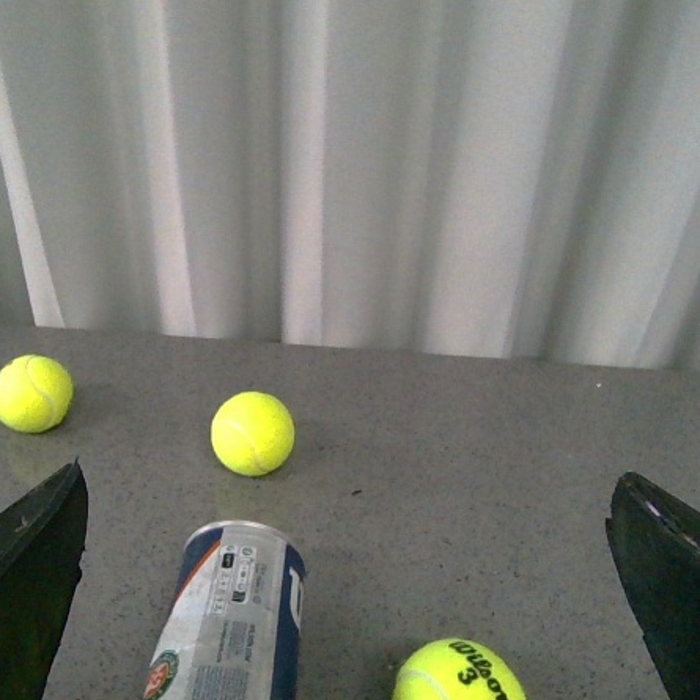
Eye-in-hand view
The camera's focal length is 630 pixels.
Up or down, and how much, to bring the fingers in line with the tennis can in the wrist camera picture? Spell it out. down by twenty-one centimetres
How far must I push the gripper forward so the fingertips line up with the tennis can? Spell it out. thirteen centimetres
Say whether the arm needs to shift left or right to align with the tennis can. left
